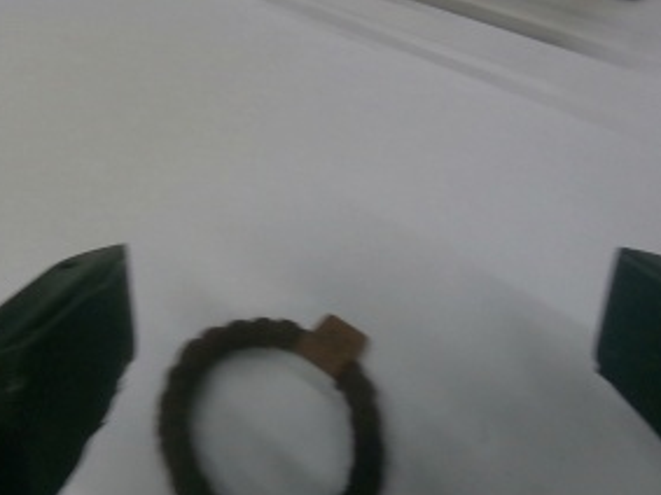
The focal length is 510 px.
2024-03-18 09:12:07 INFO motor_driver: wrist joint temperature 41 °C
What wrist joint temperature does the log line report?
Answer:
41 °C
Am I right that the spot at pixel (342, 211) is closer to the camera than the spot at pixel (440, 82), or not? (yes/no)
Answer:
yes
From the camera, how far is the spot at pixel (447, 73)?
Answer:
Estimated at 8.5 inches.
Give me the range from the camera to the white table at (402, 136).
Answer:
It's 7.7 inches away.
Between the spot at pixel (585, 311) and the spot at pixel (103, 87), what's closest to the camera?
Answer:
The spot at pixel (585, 311) is closer to the camera.
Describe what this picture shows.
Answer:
A dark, braided-looking ring with a small brown square piece on it lies on a pale surface, between two dark gripper fingers at the left and right edges.
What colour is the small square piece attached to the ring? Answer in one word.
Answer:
Brown
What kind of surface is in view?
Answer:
It is a plain, smooth, whitish surface.
